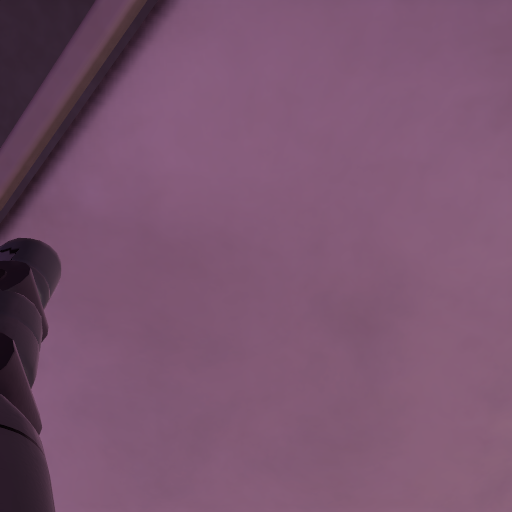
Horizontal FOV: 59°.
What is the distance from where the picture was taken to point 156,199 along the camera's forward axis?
329 millimetres

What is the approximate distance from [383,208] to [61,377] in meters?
0.319

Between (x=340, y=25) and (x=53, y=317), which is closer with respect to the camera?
(x=340, y=25)

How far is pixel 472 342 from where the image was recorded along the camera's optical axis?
0.361 meters

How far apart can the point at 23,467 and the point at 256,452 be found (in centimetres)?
40.8

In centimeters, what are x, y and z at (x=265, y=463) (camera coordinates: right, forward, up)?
(0.9, 44.4, -20.3)

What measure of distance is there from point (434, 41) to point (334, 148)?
0.274 feet

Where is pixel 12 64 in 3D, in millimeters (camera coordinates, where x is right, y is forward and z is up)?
(-599, 1120, 471)

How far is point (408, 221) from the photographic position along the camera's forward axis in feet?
1.050

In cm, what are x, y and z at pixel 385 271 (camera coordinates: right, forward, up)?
(9.7, 33.9, -1.2)

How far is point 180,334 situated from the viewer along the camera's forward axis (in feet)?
1.255

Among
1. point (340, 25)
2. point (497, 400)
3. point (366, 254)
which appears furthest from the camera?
point (497, 400)

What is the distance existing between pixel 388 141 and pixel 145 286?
0.212 metres

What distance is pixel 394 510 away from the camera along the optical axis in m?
0.459

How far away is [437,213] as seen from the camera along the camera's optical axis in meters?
0.316

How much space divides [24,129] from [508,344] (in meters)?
0.383

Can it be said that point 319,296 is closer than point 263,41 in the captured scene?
No

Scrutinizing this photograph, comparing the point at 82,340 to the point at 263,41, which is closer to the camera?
the point at 263,41

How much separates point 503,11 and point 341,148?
11.6cm

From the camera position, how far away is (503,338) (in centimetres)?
35.6

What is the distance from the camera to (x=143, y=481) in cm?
47.3

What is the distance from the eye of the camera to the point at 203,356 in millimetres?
391

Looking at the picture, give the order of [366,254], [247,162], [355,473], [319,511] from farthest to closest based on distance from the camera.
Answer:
1. [319,511]
2. [355,473]
3. [366,254]
4. [247,162]
